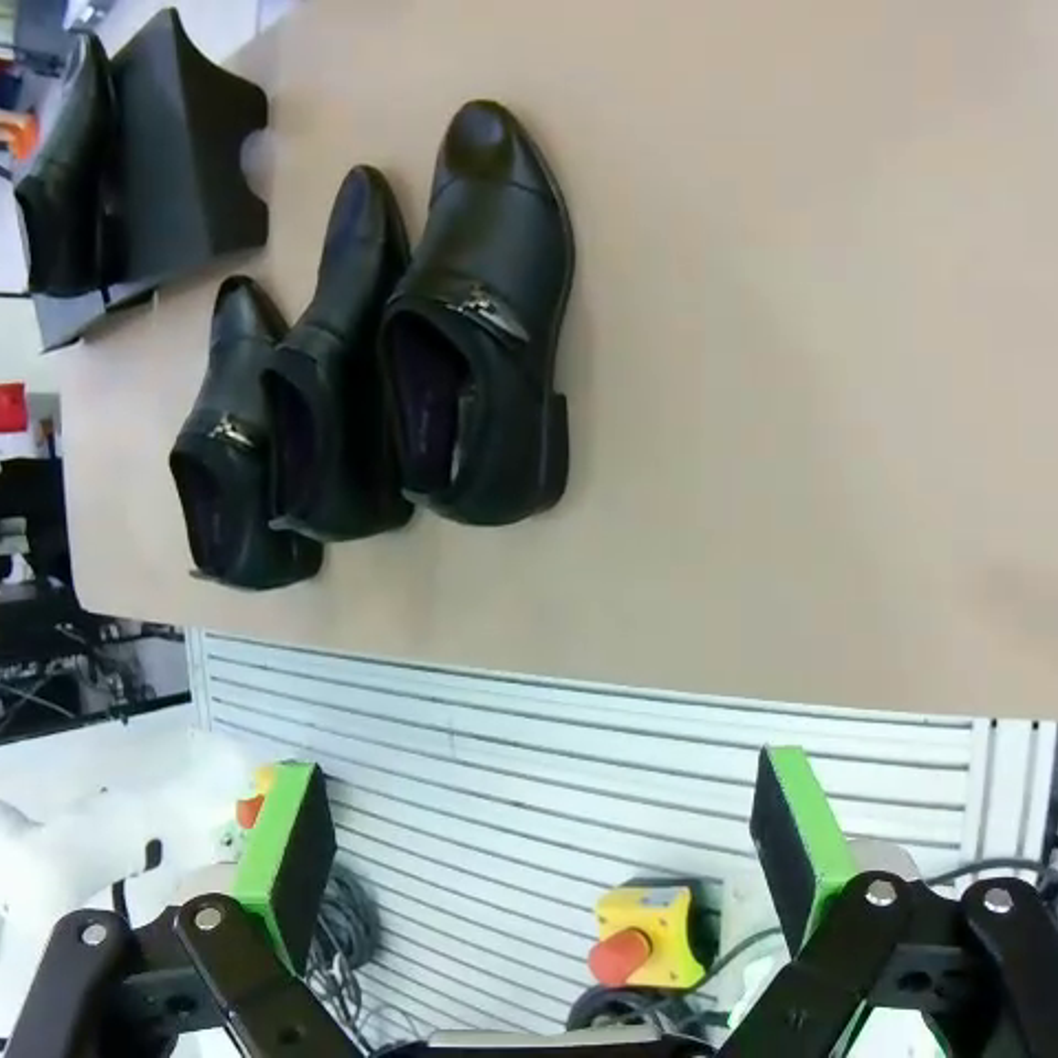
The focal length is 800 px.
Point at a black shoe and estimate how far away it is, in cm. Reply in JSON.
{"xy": [468, 342], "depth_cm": 41.5}
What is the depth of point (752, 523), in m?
0.42
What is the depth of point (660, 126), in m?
0.42
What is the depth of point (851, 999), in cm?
7.5
